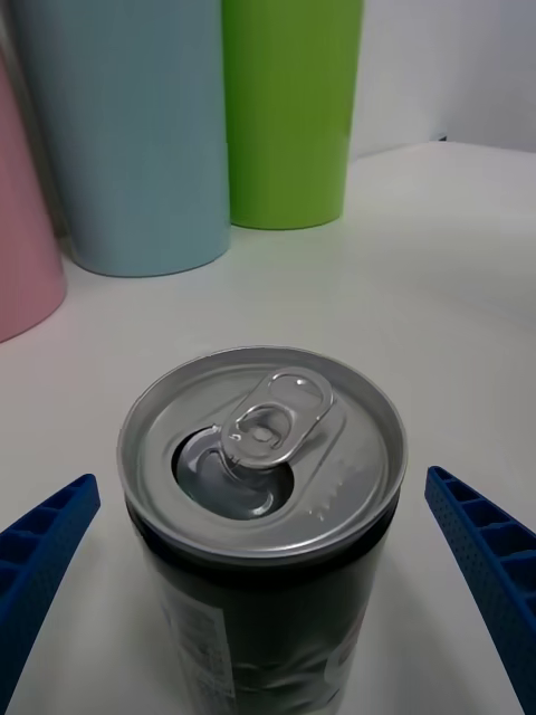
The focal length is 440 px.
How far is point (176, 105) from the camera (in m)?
0.309
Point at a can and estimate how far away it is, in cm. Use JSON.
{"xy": [262, 517], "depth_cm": 7.0}
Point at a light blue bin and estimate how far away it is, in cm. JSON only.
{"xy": [133, 120], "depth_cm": 30.2}
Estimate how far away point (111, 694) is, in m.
0.134
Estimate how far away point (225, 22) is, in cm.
35.4
